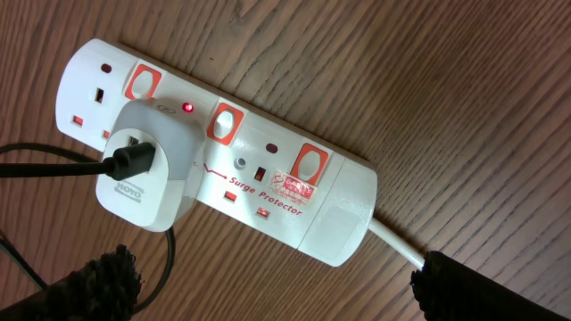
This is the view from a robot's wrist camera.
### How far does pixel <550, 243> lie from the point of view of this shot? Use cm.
Approximately 17.9 cm.

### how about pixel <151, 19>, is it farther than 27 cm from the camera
no

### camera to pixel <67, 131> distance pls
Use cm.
Its depth is about 18.6 cm.

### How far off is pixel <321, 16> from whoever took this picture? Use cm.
I'd estimate 16.8 cm.

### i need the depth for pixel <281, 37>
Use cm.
That's 17.4 cm.

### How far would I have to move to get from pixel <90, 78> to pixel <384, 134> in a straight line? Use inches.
Around 7.2 in, point to point.

